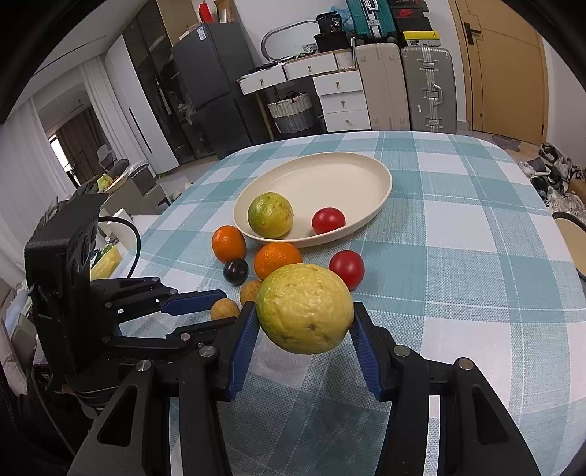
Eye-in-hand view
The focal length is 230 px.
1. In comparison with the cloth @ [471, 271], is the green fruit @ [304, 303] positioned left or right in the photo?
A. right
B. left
B
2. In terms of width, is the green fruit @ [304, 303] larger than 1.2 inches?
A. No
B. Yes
B
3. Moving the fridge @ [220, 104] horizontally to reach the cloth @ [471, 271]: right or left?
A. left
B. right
B
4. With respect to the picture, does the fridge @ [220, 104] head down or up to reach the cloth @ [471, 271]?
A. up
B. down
B
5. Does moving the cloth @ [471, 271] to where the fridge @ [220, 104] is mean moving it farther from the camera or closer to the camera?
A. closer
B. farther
B
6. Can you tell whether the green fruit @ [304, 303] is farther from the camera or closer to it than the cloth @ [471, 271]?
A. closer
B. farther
A
